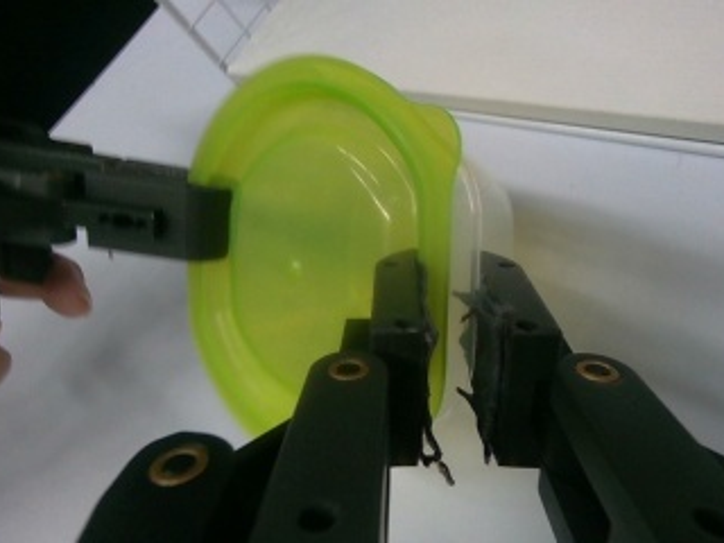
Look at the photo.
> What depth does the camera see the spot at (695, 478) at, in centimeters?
Approx. 4.9 cm
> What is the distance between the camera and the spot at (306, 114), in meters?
Approx. 0.118 m
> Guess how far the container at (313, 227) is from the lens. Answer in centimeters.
Approx. 12.5 cm
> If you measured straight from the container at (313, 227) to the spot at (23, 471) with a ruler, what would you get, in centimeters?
Approx. 22.7 cm
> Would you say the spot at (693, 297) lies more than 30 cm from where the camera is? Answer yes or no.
No
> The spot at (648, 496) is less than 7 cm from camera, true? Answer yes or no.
Yes
